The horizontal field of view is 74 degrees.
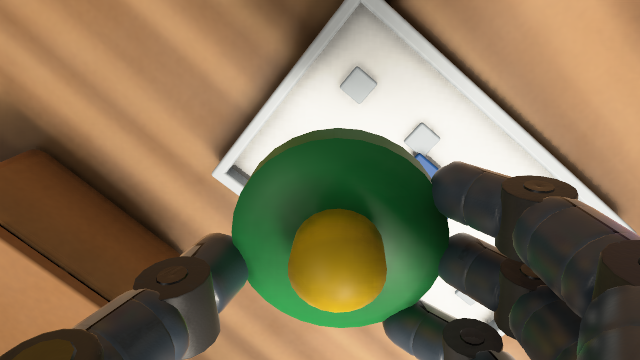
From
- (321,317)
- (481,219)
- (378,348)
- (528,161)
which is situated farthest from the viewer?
(378,348)

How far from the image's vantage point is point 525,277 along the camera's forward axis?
105 mm

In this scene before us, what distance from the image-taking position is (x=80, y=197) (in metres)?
0.276

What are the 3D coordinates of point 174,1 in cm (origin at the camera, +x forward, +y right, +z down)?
(24.4, -8.3, -10.2)

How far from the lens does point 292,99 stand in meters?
0.252

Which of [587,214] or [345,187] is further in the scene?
[345,187]

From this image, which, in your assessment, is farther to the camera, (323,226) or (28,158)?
(28,158)

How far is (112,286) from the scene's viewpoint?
24.6 cm

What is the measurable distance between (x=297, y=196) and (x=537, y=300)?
0.064 m

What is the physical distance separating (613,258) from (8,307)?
11.04 inches

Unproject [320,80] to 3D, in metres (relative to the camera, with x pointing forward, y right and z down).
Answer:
(0.246, 0.000, -0.057)

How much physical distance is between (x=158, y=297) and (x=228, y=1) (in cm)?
19.0

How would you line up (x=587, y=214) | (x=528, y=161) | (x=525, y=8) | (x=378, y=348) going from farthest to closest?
(x=378, y=348), (x=528, y=161), (x=525, y=8), (x=587, y=214)

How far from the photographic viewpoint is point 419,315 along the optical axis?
0.424ft

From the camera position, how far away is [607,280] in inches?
2.70

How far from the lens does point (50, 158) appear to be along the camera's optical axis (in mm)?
281

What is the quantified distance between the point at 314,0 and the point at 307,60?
0.036m

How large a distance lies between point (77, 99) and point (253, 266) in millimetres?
211

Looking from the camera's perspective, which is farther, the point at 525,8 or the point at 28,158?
the point at 28,158

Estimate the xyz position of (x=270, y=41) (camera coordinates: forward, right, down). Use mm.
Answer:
(248, -29, -81)

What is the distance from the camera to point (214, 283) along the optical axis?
116 mm

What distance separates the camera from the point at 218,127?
0.270 meters
